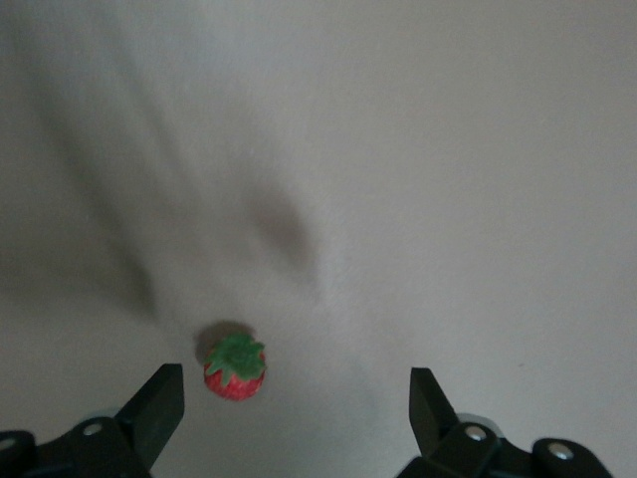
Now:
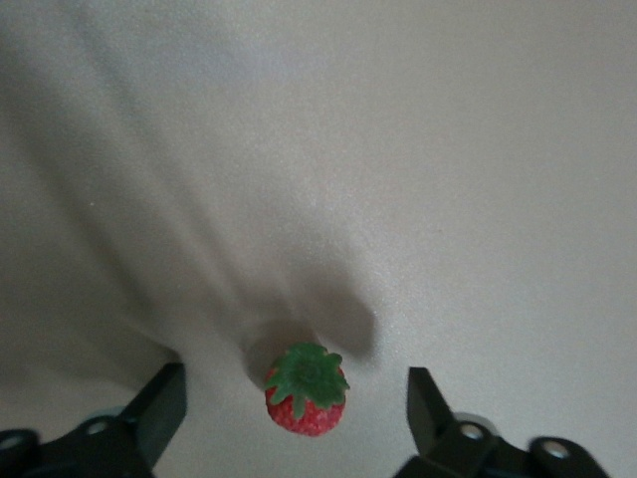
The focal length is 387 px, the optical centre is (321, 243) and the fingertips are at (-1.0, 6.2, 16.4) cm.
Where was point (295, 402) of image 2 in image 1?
[223, 374]
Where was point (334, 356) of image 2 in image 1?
[259, 344]
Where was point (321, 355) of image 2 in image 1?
[249, 343]
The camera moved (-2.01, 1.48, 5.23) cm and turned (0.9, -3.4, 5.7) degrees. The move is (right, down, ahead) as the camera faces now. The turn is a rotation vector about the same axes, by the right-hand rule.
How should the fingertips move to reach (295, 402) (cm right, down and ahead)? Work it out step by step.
In image 1: (223, 374)
Lens distortion: small
With the camera's turn undone = (223, 374) rotated by (-0.9, 3.4, -5.7) degrees = (260, 387)
Shift in x = 260 - 295 = -35 px
Pixels from centre = 260 - 321 = -61 px
Depth = (focal length × move right - pixels from centre × move ahead) / shift = (387 × (-2.01) - (-61) × 5.23) / (-35) = (-777.87 - (-319.03)) / (-35) = -458.84 / (-35) = 13.1 cm
Right of the camera = (x - centre x) × depth / focal length = (295 - 321) × 13.1 / 387 = -0.9 cm
Down from the camera = (y - centre y) × depth / focal length = (402 - 243) × 13.1 / 387 = 5.4 cm
Offset = (right, down, depth) - fingertips = (-0.9, 5.4, 13.1) - (-1.0, 6.2, 16.4) = (0.1, -0.8, -3.3) cm
If I closed now, would that point be between the fingertips? maybe
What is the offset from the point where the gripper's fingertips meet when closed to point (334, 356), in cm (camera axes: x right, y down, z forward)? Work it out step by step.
In image 1: (259, 344)
Lens distortion: small
With the camera's turn undone = (259, 344) rotated by (-0.9, 3.4, -5.7) degrees = (293, 354)
Shift in x = 293 - 334 = -41 px
Pixels from centre = 293 - 321 = -28 px
Depth = (focal length × move right - pixels from centre × move ahead) / shift = (387 × (-2.01) - (-28) × 5.23) / (-41) = (-777.87 - (-146.44)) / (-41) = -631.43 / (-41) = 15.4 cm
Right of the camera = (x - centre x) × depth / focal length = (334 - 321) × 15.4 / 387 = 0.5 cm
Down from the camera = (y - centre y) × depth / focal length = (356 - 243) × 15.4 / 387 = 4.5 cm
Offset = (right, down, depth) - fingertips = (0.5, 4.5, 15.4) - (-1.0, 6.2, 16.4) = (1.5, -1.7, -1.0) cm
If I closed now, would that point be between the fingertips? maybe
